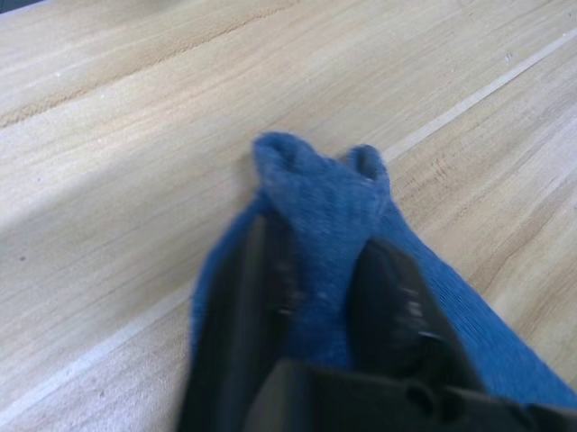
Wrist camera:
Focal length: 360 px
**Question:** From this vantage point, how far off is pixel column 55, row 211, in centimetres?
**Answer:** Roughly 10.9 centimetres.

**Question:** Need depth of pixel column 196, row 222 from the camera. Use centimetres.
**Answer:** Somewhere near 11.6 centimetres.

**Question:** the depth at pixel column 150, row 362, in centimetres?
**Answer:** Around 10.2 centimetres.

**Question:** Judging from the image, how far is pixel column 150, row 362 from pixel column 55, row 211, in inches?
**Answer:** roughly 2.1 inches

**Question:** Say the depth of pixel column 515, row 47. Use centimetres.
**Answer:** The camera is 17.6 centimetres from pixel column 515, row 47.

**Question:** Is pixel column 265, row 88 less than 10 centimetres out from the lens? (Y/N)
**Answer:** N

